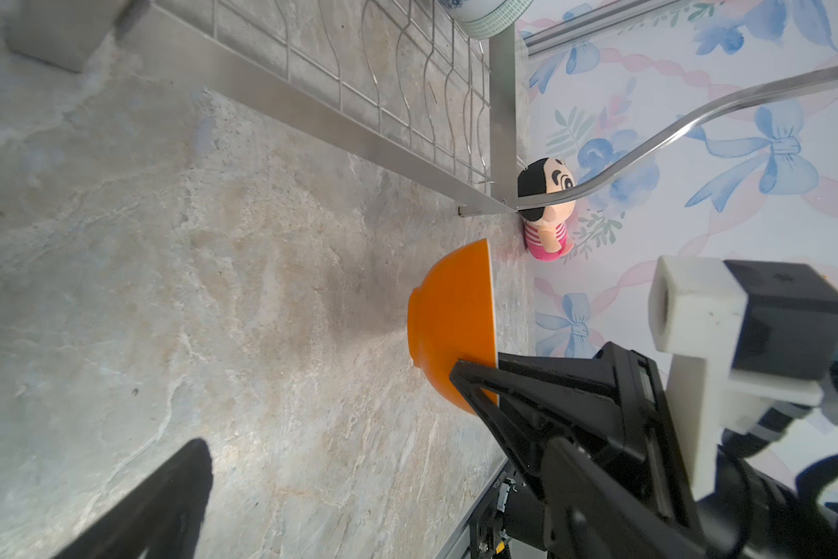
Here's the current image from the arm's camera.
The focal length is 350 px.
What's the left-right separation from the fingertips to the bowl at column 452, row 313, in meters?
right 0.045 m
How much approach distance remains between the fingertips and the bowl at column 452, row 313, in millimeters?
~110 mm
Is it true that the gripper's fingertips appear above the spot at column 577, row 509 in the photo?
yes
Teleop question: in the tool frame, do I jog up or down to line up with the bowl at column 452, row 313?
down
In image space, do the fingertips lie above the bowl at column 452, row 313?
no
